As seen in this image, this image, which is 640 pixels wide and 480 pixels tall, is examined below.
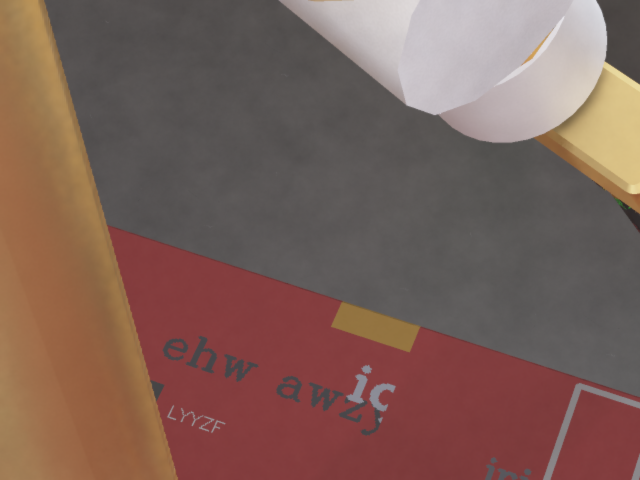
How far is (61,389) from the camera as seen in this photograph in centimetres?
45.1

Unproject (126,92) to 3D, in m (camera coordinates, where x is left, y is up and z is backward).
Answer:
(0.223, 0.170, -2.055)

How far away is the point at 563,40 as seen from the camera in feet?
1.917

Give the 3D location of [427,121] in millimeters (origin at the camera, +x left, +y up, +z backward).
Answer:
(-122, 135, -2032)

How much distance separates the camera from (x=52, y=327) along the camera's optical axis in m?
0.429

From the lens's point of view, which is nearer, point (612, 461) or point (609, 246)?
point (612, 461)

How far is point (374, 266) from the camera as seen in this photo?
192.1 centimetres

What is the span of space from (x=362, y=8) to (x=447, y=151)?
1.521 m

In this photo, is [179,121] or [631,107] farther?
[179,121]

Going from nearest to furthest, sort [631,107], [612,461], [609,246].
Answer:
[631,107]
[612,461]
[609,246]

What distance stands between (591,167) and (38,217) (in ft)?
0.895

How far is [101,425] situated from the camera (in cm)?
48.1

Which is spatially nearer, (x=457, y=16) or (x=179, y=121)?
(x=457, y=16)

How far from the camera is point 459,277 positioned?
75.34 inches

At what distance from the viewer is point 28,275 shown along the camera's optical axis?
40.6 cm

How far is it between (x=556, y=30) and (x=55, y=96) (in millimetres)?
238

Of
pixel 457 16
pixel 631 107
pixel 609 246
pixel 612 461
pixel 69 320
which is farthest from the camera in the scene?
pixel 609 246

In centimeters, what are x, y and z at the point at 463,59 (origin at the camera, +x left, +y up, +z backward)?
(-4.2, 5.2, -51.9)

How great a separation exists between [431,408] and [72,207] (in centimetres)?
51.2

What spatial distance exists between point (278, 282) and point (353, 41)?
445 millimetres

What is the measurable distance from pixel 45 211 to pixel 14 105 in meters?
0.039

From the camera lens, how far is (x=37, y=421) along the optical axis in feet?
1.503

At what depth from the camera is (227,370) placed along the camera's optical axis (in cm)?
91.3
